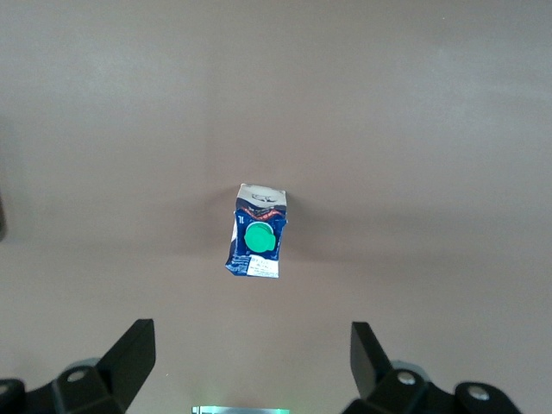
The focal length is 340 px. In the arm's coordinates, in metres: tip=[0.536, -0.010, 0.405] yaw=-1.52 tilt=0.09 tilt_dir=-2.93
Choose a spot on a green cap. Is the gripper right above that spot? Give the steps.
Green cap: pixel (260, 233)
Where the gripper would land: (264, 218)
Gap right in the picture ≈ -0.005 m
Gap up in the picture ≈ -0.012 m
Picture right, in the arm's axes = (cos(yaw), sin(yaw)) = (cos(-1.52), sin(-1.52)) = (0.051, -0.999)
Picture up, in the arm's axes = (-sin(yaw), cos(yaw)) = (0.999, 0.051)
Move = gap right × picture right + gap up × picture up = -0.005 × (0.051, -0.999) + (-0.012) × (0.999, 0.051) = (-0.012, 0.004) m
Goal = tip + move = (0.536, -0.010) + (-0.012, 0.004) = (0.524, -0.006) m
Length of the move = √((-0.012)² + 0.004²) = 0.013 m
Lined up (within 0.02 m)? 0.013 < 0.02, so yes
